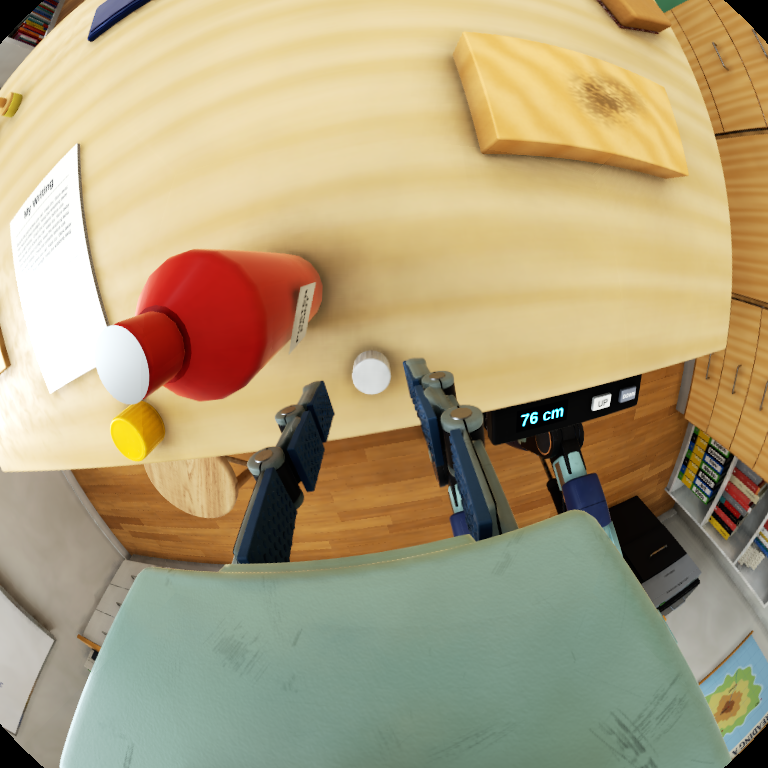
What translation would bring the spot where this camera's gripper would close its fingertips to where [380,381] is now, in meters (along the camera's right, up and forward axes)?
(0.007, 0.012, 0.048)

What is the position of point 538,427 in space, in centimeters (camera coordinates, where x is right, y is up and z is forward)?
(15.6, -4.4, 28.3)

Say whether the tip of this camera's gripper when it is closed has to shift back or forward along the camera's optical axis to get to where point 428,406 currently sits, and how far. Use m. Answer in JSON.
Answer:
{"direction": "back", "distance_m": 0.045}

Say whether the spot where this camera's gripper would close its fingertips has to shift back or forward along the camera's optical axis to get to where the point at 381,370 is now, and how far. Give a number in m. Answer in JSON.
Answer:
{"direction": "forward", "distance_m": 0.045}

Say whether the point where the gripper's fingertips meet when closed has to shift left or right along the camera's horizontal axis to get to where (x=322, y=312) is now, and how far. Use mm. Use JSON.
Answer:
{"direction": "left", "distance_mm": 36}

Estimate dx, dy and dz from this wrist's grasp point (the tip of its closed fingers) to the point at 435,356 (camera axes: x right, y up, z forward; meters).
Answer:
(0.049, 0.032, 0.066)

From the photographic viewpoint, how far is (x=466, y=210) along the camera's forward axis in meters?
0.194

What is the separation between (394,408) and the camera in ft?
0.823

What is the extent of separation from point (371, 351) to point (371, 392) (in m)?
0.031

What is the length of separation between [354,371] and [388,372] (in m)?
0.024

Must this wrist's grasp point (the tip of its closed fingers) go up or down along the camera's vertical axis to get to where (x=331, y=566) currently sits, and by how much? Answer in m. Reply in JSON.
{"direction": "down", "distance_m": 0.023}

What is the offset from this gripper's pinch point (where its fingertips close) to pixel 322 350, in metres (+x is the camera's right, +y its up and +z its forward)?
(-0.037, 0.036, 0.060)

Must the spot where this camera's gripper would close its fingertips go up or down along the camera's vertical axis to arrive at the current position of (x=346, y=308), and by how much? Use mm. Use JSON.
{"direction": "up", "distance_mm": 65}

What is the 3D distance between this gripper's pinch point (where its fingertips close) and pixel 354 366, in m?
0.055

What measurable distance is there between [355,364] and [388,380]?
2.7 cm

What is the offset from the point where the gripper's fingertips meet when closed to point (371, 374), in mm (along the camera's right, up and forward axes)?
(0, 17, 46)

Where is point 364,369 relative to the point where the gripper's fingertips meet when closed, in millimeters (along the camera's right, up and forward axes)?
(-4, 21, 44)

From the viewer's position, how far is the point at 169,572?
4.4 cm

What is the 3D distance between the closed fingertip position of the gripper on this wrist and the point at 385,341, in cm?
7.4

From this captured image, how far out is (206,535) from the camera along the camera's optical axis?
4.448 ft
